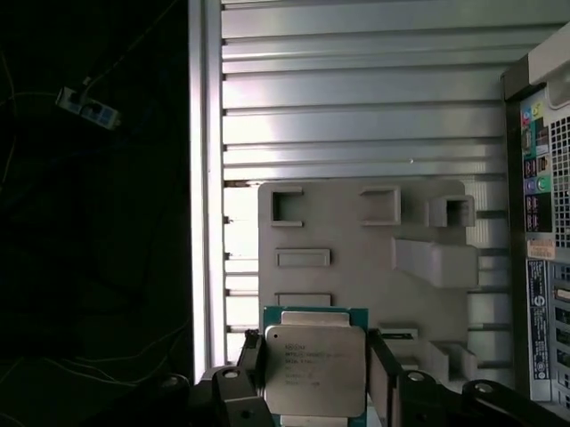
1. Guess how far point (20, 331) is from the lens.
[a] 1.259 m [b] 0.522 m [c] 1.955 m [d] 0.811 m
a
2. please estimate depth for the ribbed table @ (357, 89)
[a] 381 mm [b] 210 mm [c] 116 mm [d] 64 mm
a
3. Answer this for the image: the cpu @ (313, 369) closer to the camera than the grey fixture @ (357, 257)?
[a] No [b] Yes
b
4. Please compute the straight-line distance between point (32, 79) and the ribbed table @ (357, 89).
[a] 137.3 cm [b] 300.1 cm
a
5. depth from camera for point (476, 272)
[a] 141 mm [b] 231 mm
b
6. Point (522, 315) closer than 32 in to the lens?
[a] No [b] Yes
b
